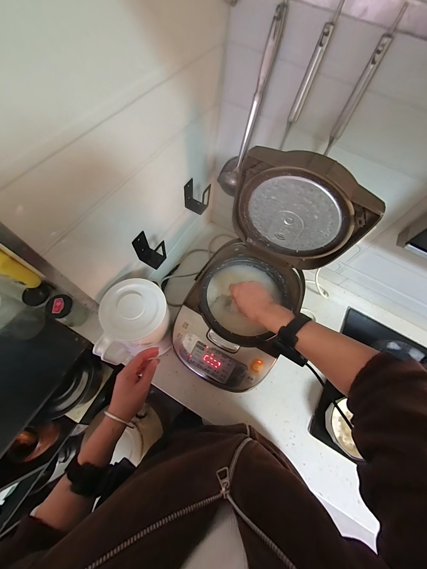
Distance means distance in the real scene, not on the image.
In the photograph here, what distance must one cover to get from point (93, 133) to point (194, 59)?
0.230 metres

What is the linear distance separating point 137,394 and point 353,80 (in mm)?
668

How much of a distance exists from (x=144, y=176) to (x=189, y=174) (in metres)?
0.162

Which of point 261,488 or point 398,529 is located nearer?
point 398,529

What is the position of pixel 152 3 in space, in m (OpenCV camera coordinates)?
(-0.075, -0.345, 0.264)

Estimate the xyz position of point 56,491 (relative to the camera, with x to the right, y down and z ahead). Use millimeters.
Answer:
(-236, 312, 324)

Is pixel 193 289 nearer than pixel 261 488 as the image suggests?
No

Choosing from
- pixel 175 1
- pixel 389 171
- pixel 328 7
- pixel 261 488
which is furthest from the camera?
pixel 389 171

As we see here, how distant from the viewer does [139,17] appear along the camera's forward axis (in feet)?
0.859

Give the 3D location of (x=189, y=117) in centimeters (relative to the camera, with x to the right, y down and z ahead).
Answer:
(-4.6, -32.7, 42.1)

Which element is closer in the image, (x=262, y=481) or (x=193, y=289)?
(x=262, y=481)

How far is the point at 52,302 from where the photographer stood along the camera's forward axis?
1.865 ft

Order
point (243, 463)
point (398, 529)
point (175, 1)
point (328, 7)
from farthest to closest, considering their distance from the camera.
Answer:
point (328, 7), point (175, 1), point (243, 463), point (398, 529)

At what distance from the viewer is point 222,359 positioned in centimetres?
46.9

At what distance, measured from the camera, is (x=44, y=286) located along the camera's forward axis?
1.940ft

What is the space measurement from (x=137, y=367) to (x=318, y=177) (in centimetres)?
47.2

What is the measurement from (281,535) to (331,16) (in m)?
0.642

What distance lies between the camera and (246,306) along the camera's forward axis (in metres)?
0.440

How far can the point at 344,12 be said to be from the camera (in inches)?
12.43

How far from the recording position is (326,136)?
43.4cm

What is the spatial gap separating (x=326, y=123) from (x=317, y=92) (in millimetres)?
55

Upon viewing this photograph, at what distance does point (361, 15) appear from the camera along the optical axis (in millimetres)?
310

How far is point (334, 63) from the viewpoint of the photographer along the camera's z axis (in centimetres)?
36.1
